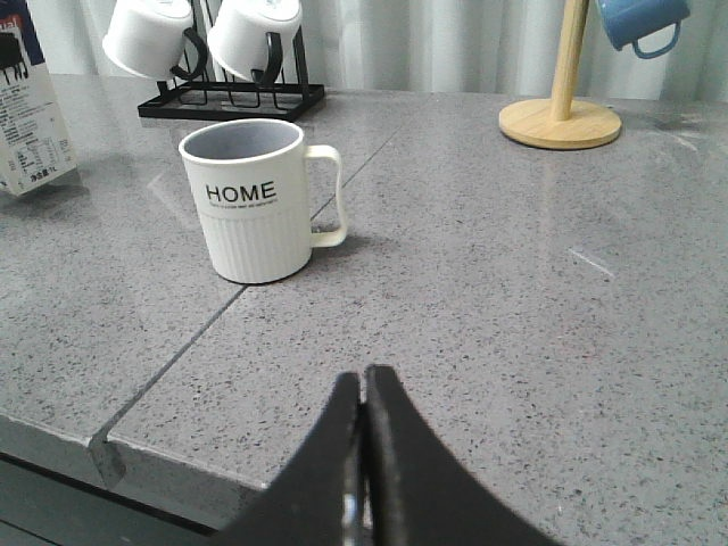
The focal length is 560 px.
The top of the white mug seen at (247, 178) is 9.5 cm above the counter.
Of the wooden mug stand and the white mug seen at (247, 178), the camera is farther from the wooden mug stand.
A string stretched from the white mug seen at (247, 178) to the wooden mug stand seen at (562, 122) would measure 38.8 cm.
